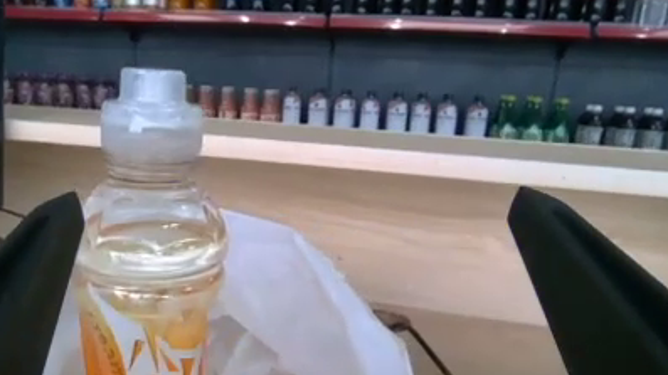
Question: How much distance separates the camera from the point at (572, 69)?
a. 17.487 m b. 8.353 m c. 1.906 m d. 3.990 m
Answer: c

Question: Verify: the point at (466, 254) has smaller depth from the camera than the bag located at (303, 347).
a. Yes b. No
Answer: b

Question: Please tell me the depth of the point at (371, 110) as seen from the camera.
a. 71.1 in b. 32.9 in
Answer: a

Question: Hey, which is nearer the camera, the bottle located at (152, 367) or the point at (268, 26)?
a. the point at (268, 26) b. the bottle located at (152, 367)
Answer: b

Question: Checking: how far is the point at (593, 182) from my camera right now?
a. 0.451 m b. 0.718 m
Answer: a

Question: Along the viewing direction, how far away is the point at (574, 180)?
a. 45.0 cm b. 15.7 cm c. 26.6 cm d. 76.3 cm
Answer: a

